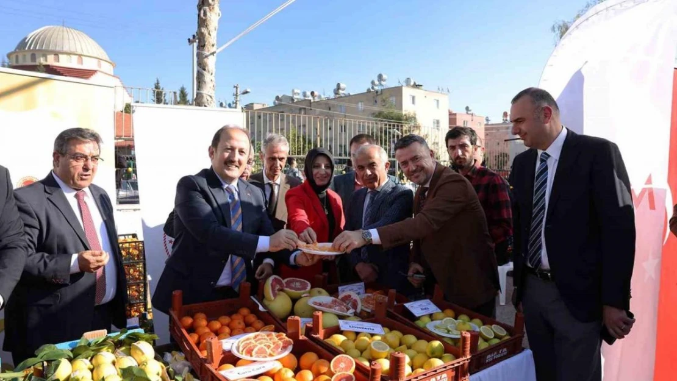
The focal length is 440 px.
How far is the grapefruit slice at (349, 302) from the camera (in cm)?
258.6
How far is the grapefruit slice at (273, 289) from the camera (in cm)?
256.4
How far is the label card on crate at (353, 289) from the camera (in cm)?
281.8
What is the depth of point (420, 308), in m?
2.46
